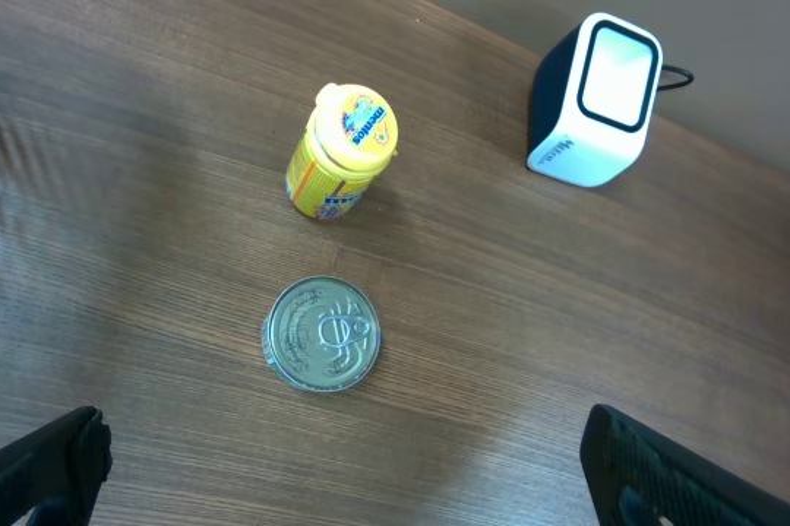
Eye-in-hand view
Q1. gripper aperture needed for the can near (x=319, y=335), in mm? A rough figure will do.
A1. 78 mm wide.

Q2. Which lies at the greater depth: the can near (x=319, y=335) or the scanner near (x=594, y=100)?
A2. The scanner lies farther out.

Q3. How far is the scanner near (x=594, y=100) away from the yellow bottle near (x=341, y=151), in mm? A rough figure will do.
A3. I get 254 mm.

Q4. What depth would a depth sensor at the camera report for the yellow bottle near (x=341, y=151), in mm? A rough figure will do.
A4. Close to 275 mm.

